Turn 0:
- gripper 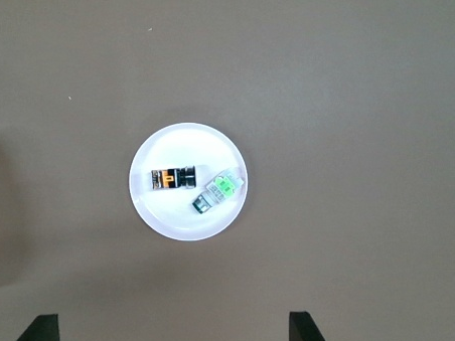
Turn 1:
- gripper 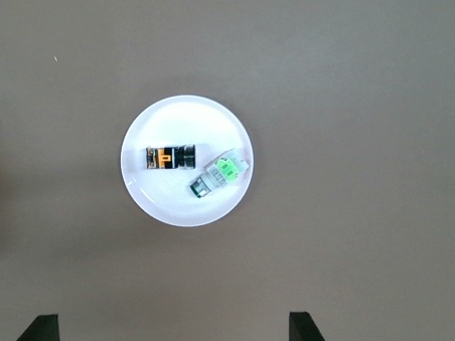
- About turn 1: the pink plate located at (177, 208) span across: 185 mm
